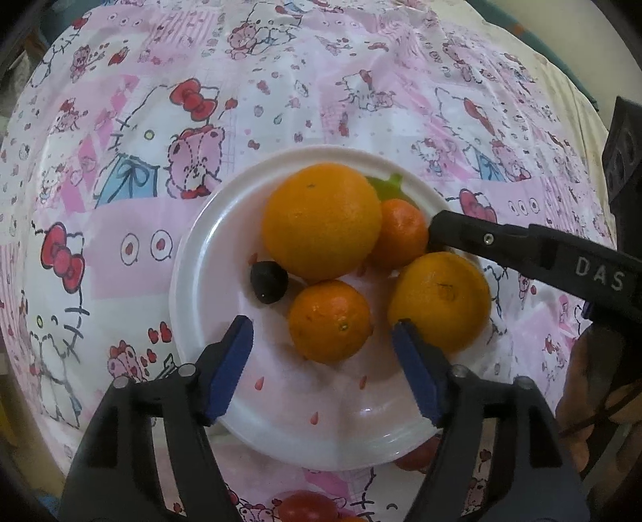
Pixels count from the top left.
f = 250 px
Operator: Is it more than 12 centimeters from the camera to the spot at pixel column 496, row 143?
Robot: yep
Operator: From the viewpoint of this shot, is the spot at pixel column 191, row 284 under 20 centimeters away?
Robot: yep
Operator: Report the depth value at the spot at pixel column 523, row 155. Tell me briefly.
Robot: From the lens, the spot at pixel column 523, row 155 is about 21.5 centimeters away.
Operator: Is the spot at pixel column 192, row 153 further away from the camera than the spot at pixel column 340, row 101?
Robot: nope
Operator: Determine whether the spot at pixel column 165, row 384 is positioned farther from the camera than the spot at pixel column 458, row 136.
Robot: nope
